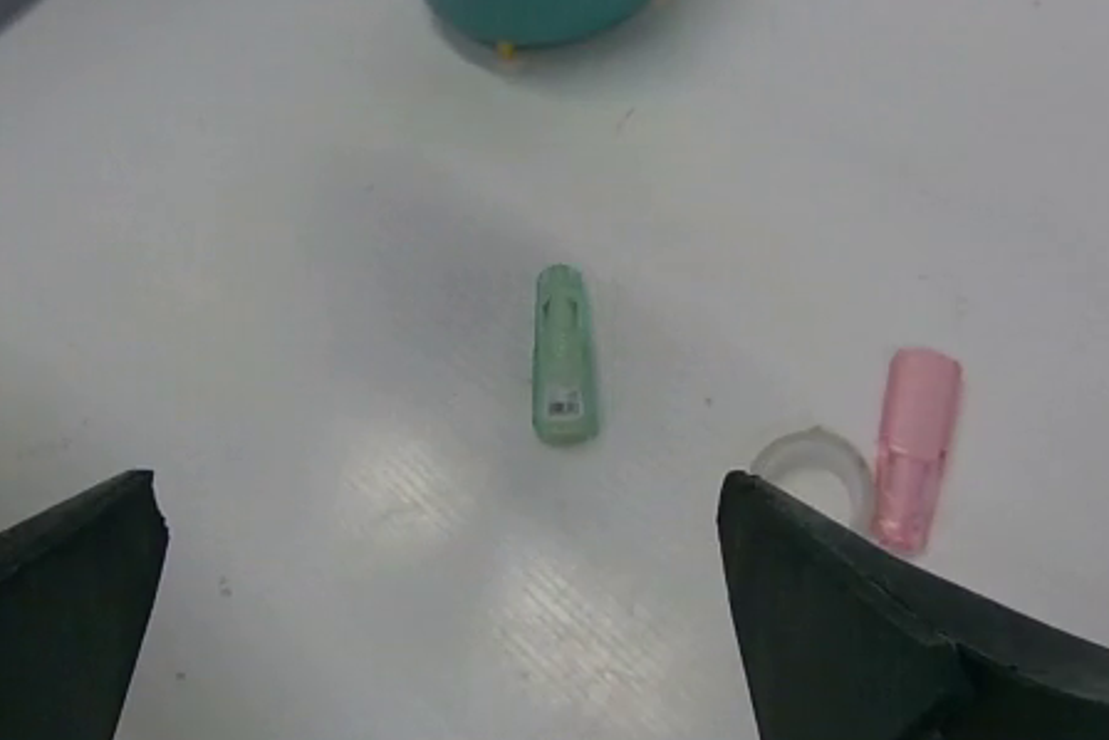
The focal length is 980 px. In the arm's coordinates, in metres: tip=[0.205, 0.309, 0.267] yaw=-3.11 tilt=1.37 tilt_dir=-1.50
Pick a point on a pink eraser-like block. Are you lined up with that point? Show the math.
Pink eraser-like block: pixel (924, 379)
Going straight down, the gripper lands at: (601, 735)
Gap right in the picture ≈ 0.138 m
Gap up in the picture ≈ 0.130 m
Picture right, in the arm's axes = (cos(yaw), sin(yaw)) = (cos(-3.11), sin(-3.11)) = (-1.000, -0.032)
Picture up, in the arm's axes = (-sin(yaw), cos(yaw)) = (0.032, -1.000)
Move = gap right × picture right + gap up × picture up = 0.138 × (-1.000, -0.032) + 0.130 × (0.032, -1.000) = (-0.134, -0.134) m
Target = tip + move = (0.205, 0.309) + (-0.134, -0.134) = (0.071, 0.175) m
Length of the move = √((-0.134)² + (-0.134)²) = 0.190 m
Lined up (within 0.02 m)? 0.190 ≥ 0.02, so no
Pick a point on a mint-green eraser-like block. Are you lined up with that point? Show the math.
Mint-green eraser-like block: pixel (565, 412)
Going straight down, the gripper lands at: (601, 735)
Gap right in the picture ≈ -0.006 m
Gap up in the picture ≈ 0.128 m
Picture right, in the arm's axes = (cos(yaw), sin(yaw)) = (cos(-3.11), sin(-3.11)) = (-1.000, -0.032)
Picture up, in the arm's axes = (-sin(yaw), cos(yaw)) = (0.032, -1.000)
Move = gap right × picture right + gap up × picture up = -0.006 × (-1.000, -0.032) + 0.128 × (0.032, -1.000) = (0.010, -0.128) m
Target = tip + move = (0.205, 0.309) + (0.010, -0.128) = (0.215, 0.181) m
Length of the move = √(0.010² + (-0.128)²) = 0.128 m
Lined up (within 0.02 m)? 0.128 ≥ 0.02, so no
